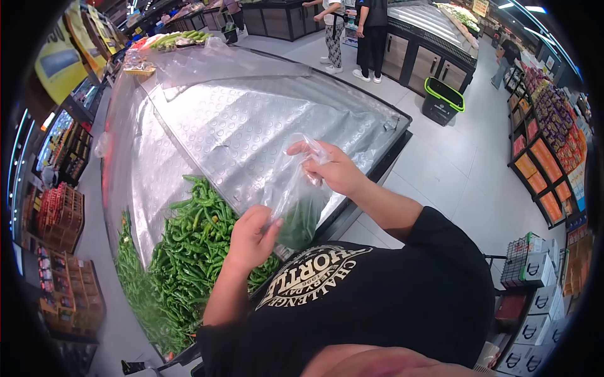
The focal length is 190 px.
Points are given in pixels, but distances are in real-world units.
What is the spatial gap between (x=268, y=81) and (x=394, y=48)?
193.8 cm

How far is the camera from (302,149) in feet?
1.064

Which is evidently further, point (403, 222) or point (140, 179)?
point (140, 179)

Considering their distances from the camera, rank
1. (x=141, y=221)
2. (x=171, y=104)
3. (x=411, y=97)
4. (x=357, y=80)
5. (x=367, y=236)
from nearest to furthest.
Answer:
1. (x=141, y=221)
2. (x=171, y=104)
3. (x=367, y=236)
4. (x=411, y=97)
5. (x=357, y=80)

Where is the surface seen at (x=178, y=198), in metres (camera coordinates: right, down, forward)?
(-0.409, 0.038, 0.535)

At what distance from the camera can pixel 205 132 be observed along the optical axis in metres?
0.572

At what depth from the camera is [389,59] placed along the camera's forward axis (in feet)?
6.219

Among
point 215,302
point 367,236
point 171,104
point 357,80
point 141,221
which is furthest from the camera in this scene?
point 357,80

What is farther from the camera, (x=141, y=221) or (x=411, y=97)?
(x=411, y=97)

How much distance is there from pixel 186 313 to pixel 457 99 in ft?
9.128

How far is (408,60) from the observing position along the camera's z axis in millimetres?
1712

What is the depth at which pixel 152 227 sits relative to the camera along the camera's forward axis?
495 mm

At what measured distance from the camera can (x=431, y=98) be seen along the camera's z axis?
5.273 feet

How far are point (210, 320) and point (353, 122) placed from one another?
792 mm

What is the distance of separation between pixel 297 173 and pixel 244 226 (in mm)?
134

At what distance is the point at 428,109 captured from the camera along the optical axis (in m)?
1.797

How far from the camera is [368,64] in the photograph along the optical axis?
77.28 inches

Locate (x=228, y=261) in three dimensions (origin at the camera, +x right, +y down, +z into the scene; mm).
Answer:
(-147, 147, 336)

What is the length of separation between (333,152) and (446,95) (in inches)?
87.85

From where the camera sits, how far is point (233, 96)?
0.601 metres

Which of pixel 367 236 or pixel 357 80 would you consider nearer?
pixel 367 236

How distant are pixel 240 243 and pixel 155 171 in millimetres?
444

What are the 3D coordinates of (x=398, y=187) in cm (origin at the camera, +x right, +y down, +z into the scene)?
(85.8, 0.6, 161.8)
